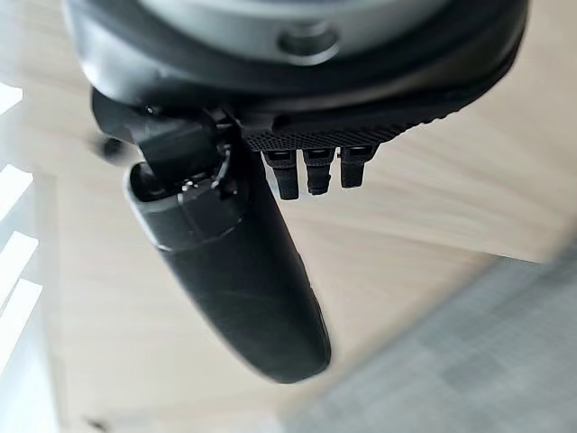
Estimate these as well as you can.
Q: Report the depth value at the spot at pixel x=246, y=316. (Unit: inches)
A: 2.6 in
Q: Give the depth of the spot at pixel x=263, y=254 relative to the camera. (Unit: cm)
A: 6.2 cm
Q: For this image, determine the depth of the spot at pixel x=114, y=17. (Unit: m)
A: 0.040 m
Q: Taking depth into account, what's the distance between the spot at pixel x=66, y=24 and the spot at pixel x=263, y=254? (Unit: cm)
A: 24.6 cm
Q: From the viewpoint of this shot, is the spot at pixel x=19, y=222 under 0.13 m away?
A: nope
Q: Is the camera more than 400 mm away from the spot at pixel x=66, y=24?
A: nope
